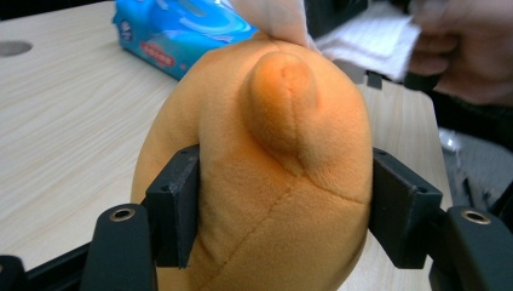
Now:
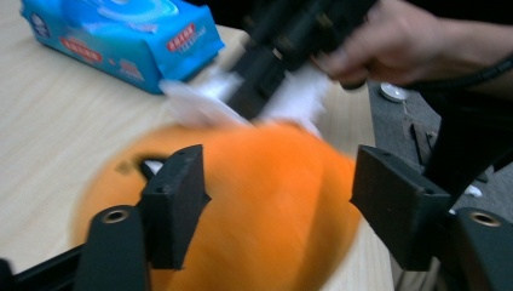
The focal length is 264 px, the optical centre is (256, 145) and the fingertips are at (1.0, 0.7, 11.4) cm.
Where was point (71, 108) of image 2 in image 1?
[139, 106]
